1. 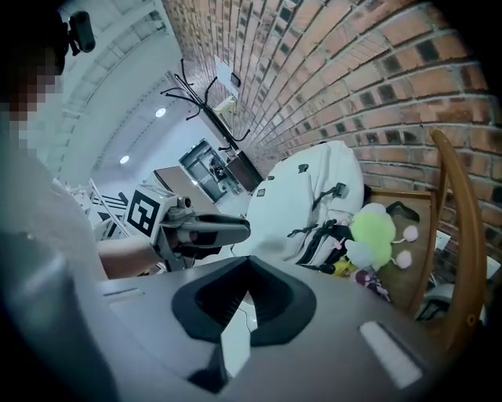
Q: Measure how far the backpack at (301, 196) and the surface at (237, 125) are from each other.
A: Around 59.1 in.
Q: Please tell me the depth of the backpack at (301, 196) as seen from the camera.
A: Around 10.5 in.
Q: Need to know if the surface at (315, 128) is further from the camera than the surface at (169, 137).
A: No.
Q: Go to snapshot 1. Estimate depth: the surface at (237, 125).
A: Around 54.6 in.
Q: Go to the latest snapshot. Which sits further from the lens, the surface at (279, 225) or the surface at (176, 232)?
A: The surface at (279, 225).
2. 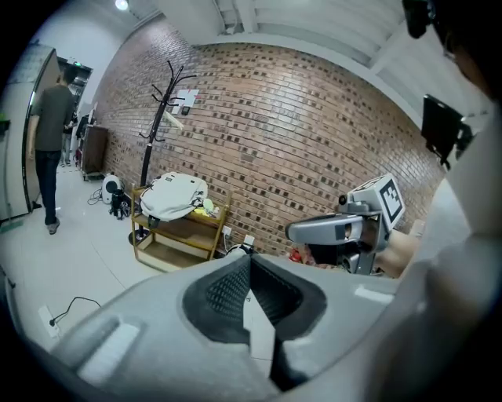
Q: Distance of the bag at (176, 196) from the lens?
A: Around 26.2 in.
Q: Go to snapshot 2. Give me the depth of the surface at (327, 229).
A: Around 5.2 in.
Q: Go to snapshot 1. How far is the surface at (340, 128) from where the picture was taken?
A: Around 13.5 in.
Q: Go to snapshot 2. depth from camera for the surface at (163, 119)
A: Around 40.8 in.
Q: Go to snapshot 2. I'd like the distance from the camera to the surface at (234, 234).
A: Around 45.2 in.
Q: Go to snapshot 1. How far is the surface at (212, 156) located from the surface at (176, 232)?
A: Around 234.5 in.
